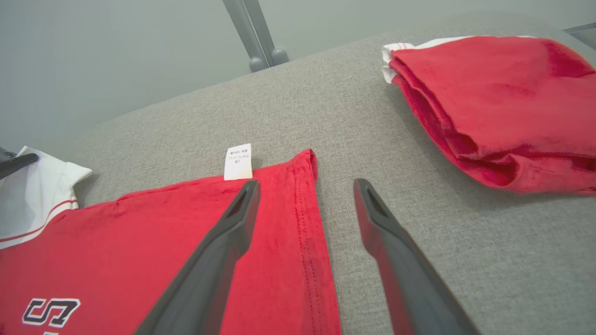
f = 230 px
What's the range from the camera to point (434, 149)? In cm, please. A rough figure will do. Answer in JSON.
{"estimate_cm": 19}

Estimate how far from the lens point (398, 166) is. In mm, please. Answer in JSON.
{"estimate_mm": 188}

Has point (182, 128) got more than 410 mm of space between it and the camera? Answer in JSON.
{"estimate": false}

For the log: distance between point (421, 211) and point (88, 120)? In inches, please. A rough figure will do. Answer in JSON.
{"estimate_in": 33}

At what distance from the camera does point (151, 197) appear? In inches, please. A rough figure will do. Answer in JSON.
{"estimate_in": 9}

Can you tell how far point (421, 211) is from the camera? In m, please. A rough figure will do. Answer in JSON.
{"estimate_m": 0.17}

